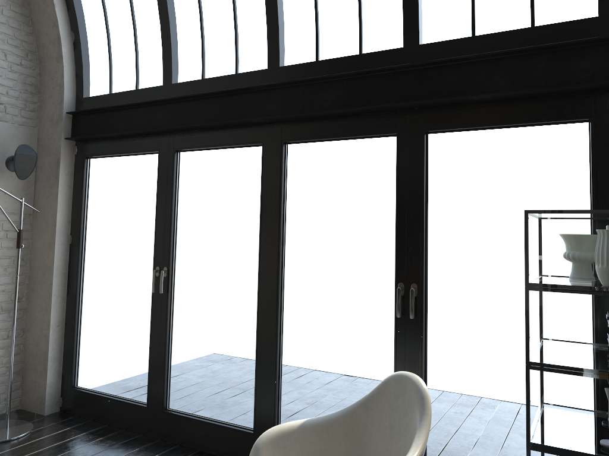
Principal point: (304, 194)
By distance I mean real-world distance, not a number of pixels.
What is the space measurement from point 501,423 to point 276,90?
3434mm

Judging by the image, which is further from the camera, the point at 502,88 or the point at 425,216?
the point at 425,216

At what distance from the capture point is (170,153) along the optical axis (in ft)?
13.8

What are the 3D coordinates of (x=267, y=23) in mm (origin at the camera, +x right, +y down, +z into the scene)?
(-268, -1229, 3789)

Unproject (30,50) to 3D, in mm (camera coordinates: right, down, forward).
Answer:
(-2492, -1309, 4789)

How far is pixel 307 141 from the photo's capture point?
11.9 feet

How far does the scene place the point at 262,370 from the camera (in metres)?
3.63

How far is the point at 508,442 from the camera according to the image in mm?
4156

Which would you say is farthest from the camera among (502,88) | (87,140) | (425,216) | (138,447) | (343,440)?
(87,140)

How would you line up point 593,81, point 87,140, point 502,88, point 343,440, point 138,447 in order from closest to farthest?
point 343,440
point 593,81
point 502,88
point 138,447
point 87,140

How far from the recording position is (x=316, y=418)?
260 centimetres

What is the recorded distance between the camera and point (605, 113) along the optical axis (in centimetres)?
274

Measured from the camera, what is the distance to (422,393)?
2.39 m

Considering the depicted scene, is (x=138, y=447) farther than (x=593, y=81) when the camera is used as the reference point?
Yes

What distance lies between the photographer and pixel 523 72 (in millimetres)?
2919

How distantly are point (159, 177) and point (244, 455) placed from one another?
217 cm

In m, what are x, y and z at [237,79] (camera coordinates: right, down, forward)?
(-0.50, -0.85, 3.92)

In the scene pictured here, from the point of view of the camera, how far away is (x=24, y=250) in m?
4.71

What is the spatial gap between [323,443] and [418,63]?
2166 mm

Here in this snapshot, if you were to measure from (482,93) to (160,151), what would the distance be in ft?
8.28

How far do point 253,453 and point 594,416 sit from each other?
58.9 inches

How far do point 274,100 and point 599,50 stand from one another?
200cm
